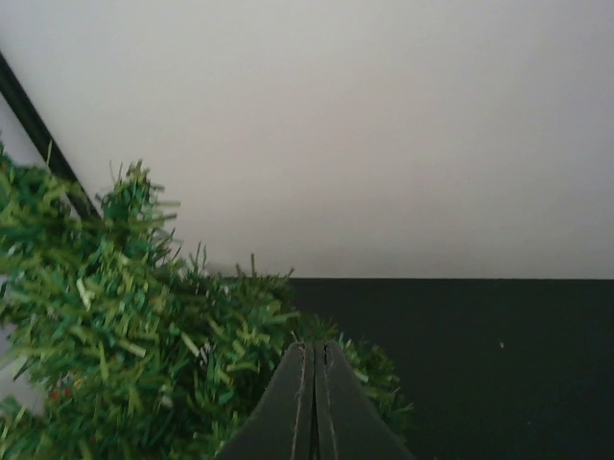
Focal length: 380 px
Estimate the real-world distance between the surface at (577, 224) and the surface at (289, 240). A rough figure will do.
Taking depth into account, the surface at (577, 224) and the surface at (289, 240) are 0.46 m apart.

Which lies at the greater depth: the surface at (128, 144) or the surface at (577, 224)?
Ranking the surface at (128, 144) and the surface at (577, 224) by depth, the farther comes out as the surface at (128, 144).

the surface at (469, 441) vs the surface at (289, 240), which is further away
In terms of distance to the camera, between the surface at (469, 441) and the surface at (289, 240) the larger belongs to the surface at (289, 240).

Can you tell how far the surface at (48, 363) is from the camera? A rough figure will do.
From the viewpoint of this photo, the surface at (48, 363) is 0.16 m away.

Identify whichever of the surface at (436, 240) and the surface at (87, 419) lies farther from the camera.
Of the surface at (436, 240) and the surface at (87, 419), the more distant from the viewpoint is the surface at (436, 240).

